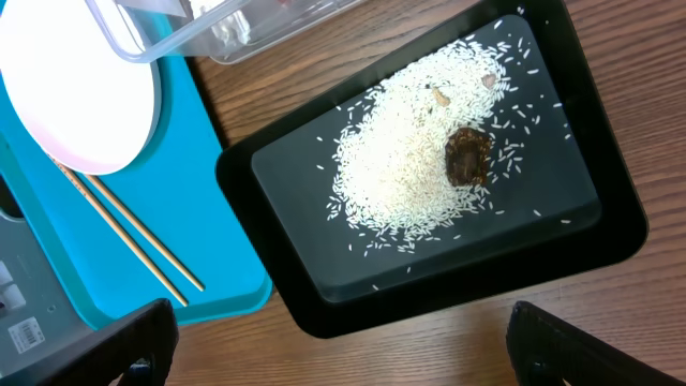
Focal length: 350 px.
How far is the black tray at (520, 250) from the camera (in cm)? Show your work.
Actual span ≈ 27.1 cm
Edges: (252, 244), (602, 111)
Span in the image = sqrt((602 - 252)^2 + (244 - 111)^2) = 374 px
Distance from the camera = focal length * actual span / span in the image = 350 * 27.1 / 374 = 25.4 cm
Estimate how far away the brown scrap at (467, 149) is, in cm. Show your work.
Actual span ≈ 4.3 cm
Edges: (467, 128), (467, 184)
Span in the image = 184 - 128 = 56 px
Distance from the camera = focal length * actual span / span in the image = 350 * 4.3 / 56 = 26.9 cm
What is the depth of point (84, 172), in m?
0.356
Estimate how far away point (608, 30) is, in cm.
22.2
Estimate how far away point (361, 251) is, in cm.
31.6
